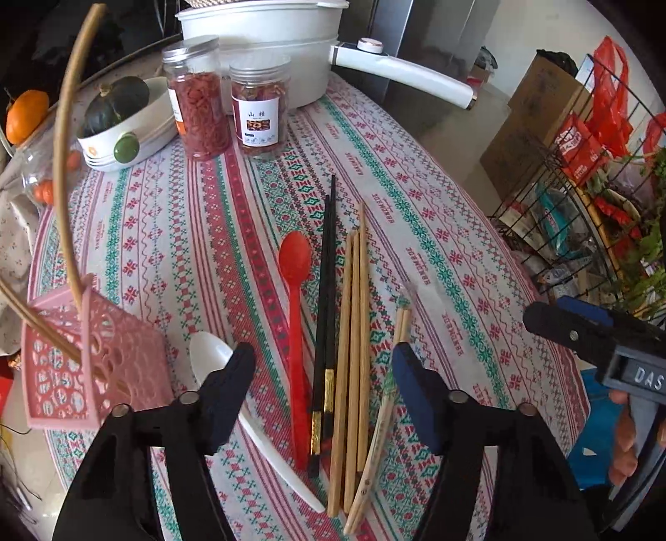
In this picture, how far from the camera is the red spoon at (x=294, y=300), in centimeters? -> about 19.7 cm
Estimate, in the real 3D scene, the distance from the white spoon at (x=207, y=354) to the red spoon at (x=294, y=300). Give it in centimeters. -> about 7.8 cm
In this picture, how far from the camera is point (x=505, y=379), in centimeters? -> about 18.8 cm
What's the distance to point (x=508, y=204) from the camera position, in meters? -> about 0.368 m
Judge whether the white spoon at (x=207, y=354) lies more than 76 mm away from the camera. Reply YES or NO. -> YES
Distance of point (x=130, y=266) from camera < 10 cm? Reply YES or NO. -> NO
